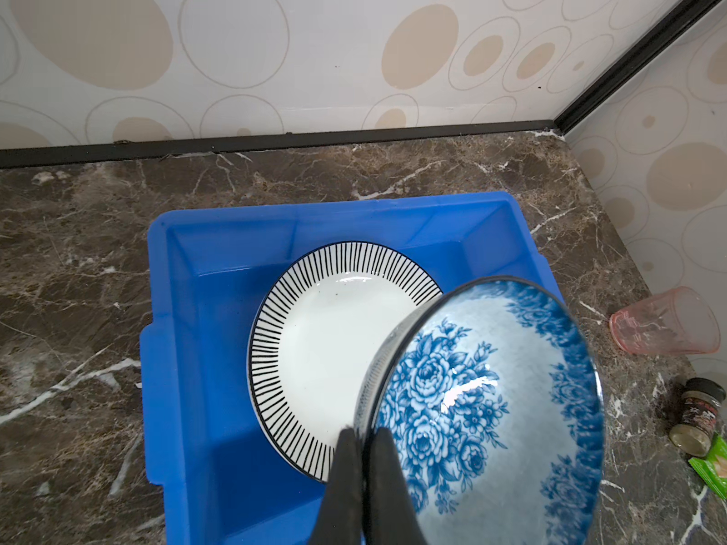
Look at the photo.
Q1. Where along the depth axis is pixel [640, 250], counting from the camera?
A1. ~59.6 cm

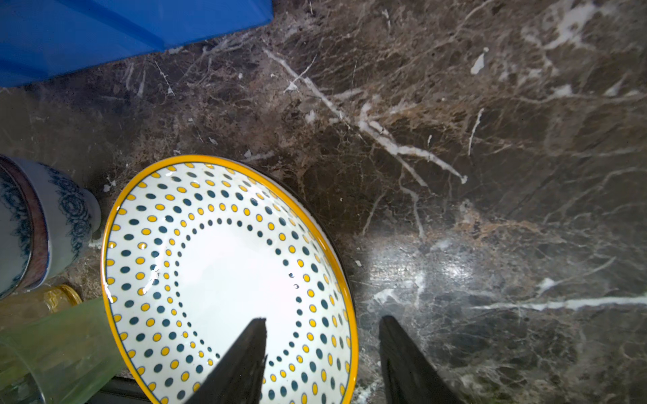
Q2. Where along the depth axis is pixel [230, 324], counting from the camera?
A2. ~20.1 cm

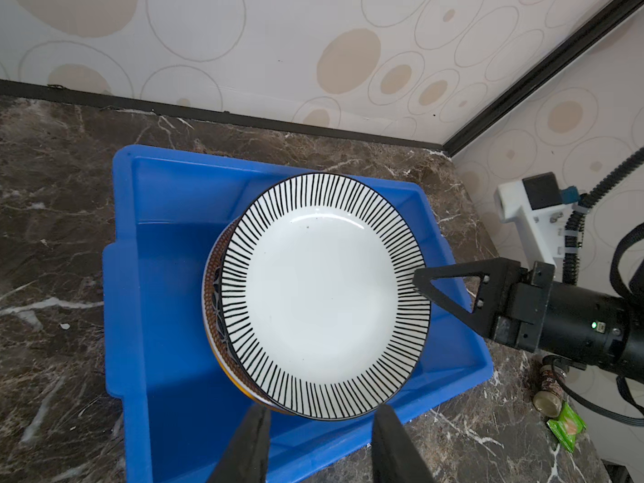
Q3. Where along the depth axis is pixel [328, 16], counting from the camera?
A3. ~39.9 cm

